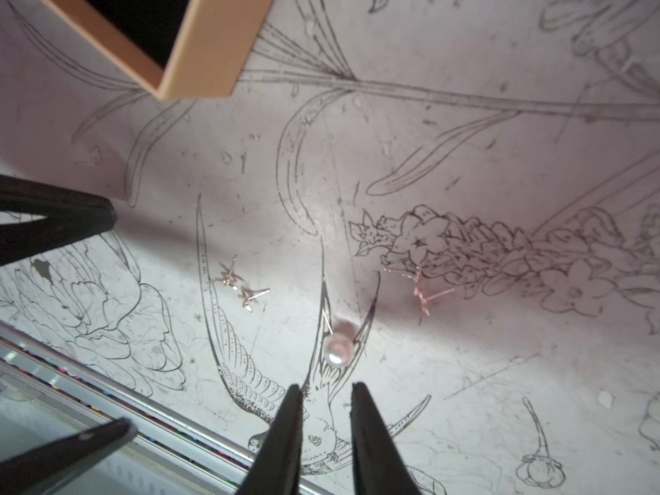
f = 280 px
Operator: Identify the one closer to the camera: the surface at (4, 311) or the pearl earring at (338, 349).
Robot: the pearl earring at (338, 349)
